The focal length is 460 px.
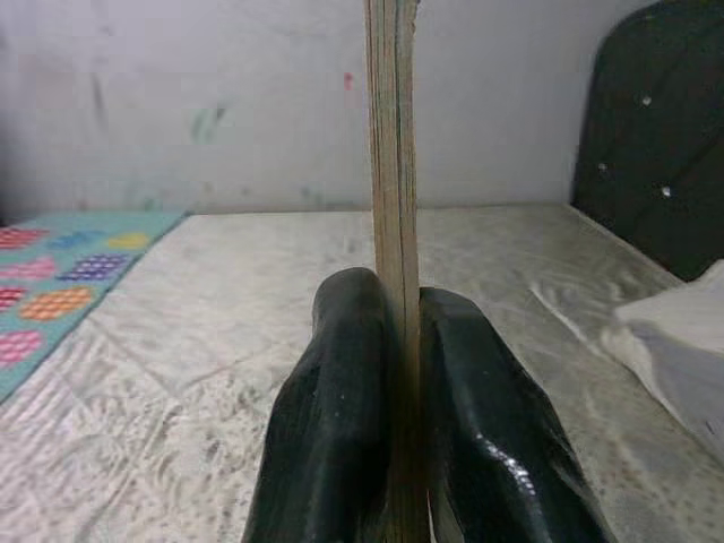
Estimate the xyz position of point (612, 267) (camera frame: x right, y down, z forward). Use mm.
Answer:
(566, -6, 1054)

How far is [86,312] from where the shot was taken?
3.016 feet

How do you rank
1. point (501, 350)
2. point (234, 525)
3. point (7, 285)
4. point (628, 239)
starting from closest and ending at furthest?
point (501, 350) < point (234, 525) < point (7, 285) < point (628, 239)

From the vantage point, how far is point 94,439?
61.6 cm

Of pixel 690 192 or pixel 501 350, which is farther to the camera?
pixel 690 192

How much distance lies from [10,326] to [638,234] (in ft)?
4.54

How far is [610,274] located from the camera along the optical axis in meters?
1.02

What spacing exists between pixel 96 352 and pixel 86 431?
202mm

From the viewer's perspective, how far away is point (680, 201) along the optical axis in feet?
3.23

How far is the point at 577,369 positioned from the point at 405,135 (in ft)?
2.46

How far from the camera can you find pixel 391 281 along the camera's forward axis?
9.0cm

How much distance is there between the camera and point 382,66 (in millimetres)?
90

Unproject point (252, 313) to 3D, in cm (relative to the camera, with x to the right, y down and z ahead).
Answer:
(-22.1, 8.5, 89.6)

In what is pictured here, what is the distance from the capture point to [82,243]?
1228mm

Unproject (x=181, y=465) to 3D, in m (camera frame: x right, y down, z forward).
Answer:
(-0.231, 0.244, 0.572)

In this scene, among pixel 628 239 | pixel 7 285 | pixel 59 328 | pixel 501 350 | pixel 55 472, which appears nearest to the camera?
pixel 501 350

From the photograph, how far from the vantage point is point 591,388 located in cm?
69.6

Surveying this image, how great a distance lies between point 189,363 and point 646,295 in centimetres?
89.1

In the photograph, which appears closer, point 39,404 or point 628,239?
point 39,404

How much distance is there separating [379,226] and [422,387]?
0.03 metres

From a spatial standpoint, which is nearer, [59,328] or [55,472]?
[55,472]

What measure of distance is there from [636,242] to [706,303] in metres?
0.53

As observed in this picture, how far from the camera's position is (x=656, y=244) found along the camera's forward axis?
1060mm
